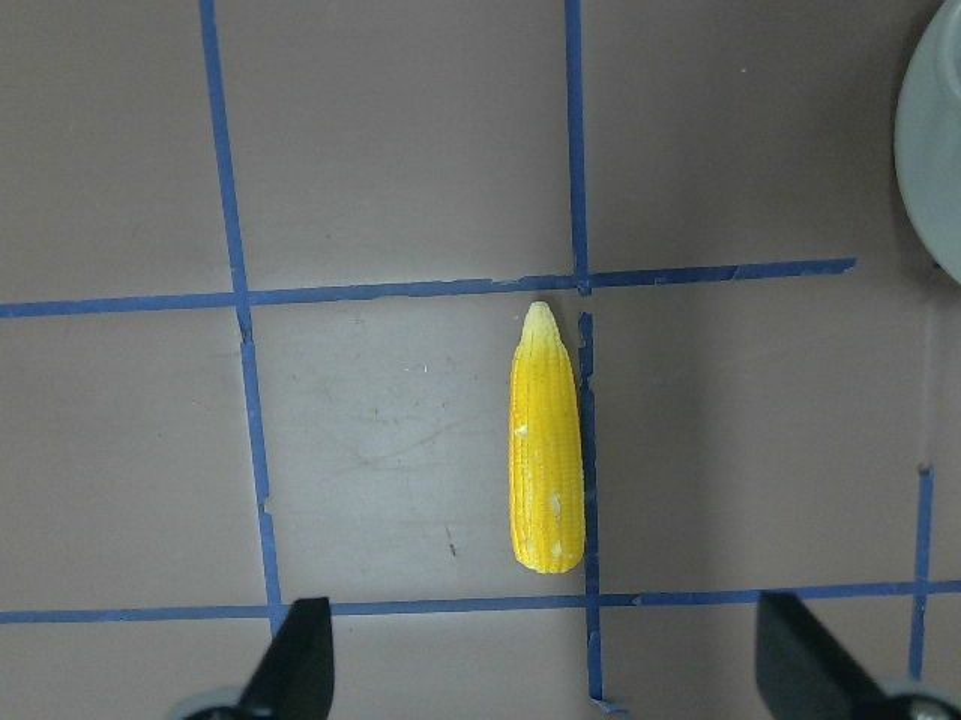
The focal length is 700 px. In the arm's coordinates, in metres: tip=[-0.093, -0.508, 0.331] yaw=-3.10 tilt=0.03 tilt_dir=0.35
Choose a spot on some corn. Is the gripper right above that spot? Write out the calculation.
Corn: at (545, 465)
Where the gripper would land: (518, 395)
Gap right in the image ≈ 0.017 m
Gap up in the image ≈ -0.046 m
Image right, in the arm's axes = (cos(yaw), sin(yaw)) = (cos(-3.10), sin(-3.10)) = (-0.999, -0.042)
Image up, in the arm's axes = (-sin(yaw), cos(yaw)) = (0.042, -0.999)
Move = gap right × image right + gap up × image up = 0.017 × (-0.999, -0.042) + (-0.046) × (0.042, -0.999) = (-0.019, 0.045) m
Target = tip + move = (-0.093, -0.508) + (-0.019, 0.045) = (-0.112, -0.463) m
Distance to move = √((-0.019)² + 0.045²) = 0.049 m
Lined up (within 0.02 m)? 0.049 ≥ 0.02, so no
